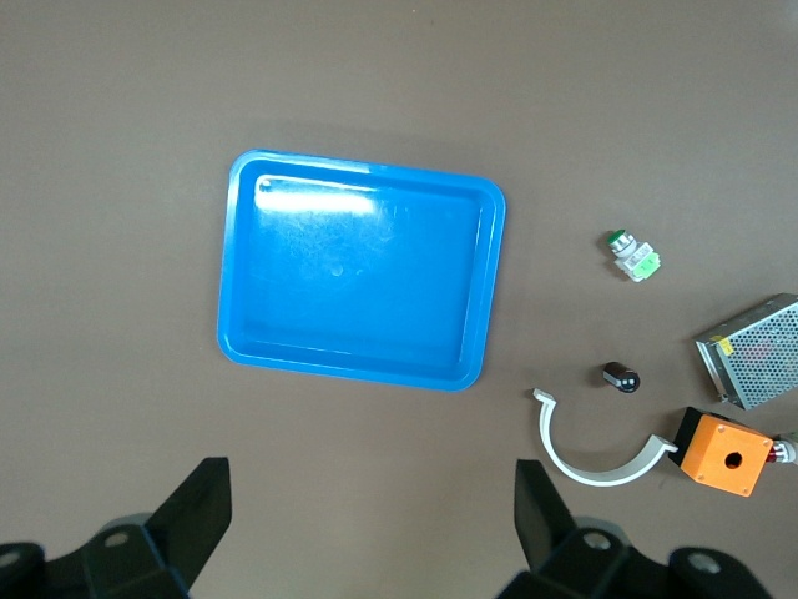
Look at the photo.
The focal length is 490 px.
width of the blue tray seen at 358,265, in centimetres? 33.0 centimetres.
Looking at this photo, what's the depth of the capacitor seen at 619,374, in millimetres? 587 millimetres.
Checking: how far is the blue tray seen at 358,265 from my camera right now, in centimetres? 61.3 centimetres.
